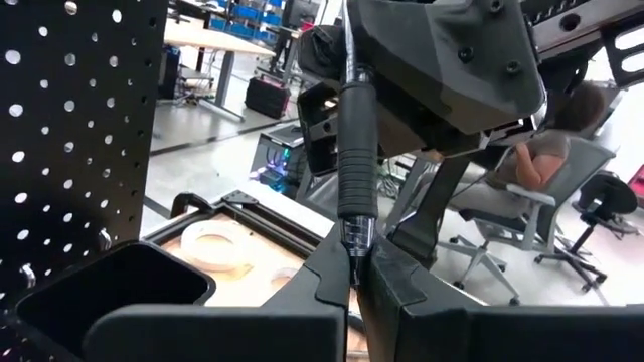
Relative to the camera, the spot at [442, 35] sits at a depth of 11.0 cm.
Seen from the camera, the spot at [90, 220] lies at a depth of 22.7 cm.
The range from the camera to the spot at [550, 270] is 290.7 cm.
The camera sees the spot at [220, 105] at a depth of 391.7 cm.
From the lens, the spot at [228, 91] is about 455.3 cm away.
